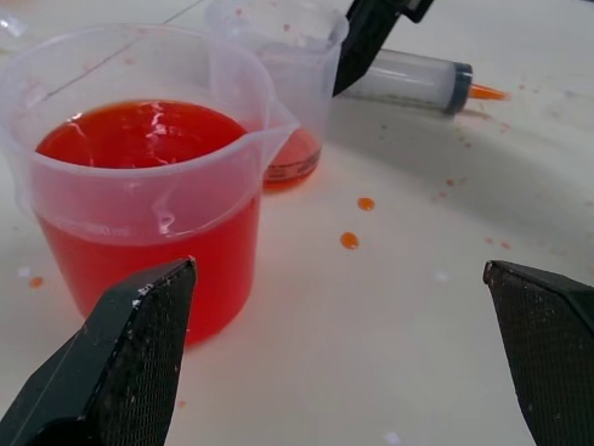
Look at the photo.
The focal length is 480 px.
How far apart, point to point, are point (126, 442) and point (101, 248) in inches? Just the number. 4.0
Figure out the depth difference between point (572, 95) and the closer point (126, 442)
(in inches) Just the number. 13.7
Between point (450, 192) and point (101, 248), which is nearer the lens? point (101, 248)
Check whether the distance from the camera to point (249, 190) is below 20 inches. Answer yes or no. yes
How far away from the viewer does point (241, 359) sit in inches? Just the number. 8.1
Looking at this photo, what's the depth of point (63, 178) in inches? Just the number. 5.4
